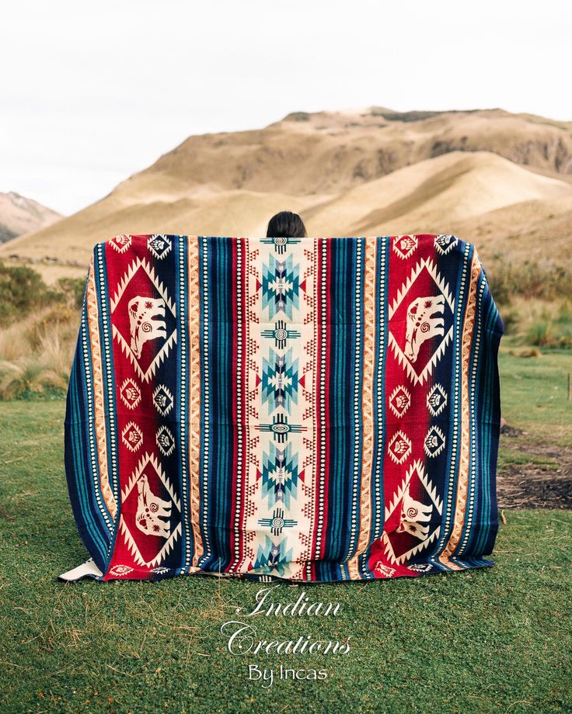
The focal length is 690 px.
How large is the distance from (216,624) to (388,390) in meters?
1.24

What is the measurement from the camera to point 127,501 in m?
3.25

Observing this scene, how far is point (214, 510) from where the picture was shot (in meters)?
3.18

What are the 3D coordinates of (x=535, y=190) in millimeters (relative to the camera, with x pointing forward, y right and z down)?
(65938, 23867, -15973)

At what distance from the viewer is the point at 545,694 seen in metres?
2.30

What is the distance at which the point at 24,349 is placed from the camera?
862 centimetres

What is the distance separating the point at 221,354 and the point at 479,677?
65.0 inches

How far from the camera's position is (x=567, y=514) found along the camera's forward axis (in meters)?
3.86

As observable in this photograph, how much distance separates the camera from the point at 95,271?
3.15 meters

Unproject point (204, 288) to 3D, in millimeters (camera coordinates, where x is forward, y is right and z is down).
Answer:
(3096, -365, -309)

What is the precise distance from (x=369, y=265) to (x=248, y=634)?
5.34ft

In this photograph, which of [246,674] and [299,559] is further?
[299,559]

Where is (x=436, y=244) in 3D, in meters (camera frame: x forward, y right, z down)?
(3.09, 0.67, -0.51)

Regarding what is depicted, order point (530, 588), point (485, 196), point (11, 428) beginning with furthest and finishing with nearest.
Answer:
point (485, 196) > point (11, 428) > point (530, 588)

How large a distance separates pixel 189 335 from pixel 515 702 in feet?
6.31

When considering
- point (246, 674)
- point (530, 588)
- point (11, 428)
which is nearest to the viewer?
point (246, 674)

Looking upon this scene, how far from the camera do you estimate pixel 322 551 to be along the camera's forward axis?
317cm

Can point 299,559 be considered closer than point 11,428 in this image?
Yes

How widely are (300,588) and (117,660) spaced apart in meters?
0.86

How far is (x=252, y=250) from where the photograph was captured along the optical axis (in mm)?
3072

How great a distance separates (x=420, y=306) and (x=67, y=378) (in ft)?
17.9

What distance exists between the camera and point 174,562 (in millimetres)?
3195

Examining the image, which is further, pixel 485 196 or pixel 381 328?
pixel 485 196
